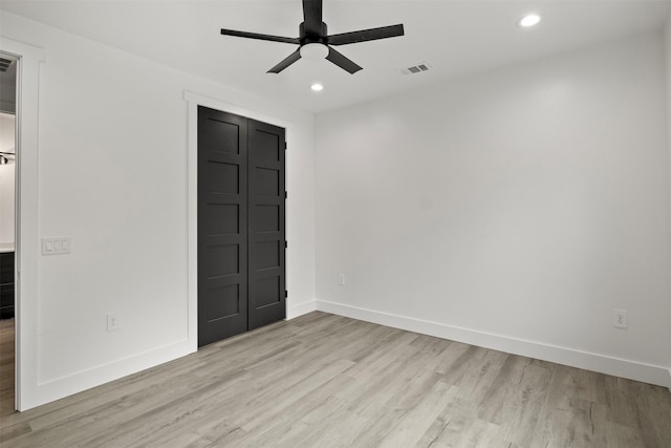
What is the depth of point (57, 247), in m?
2.430
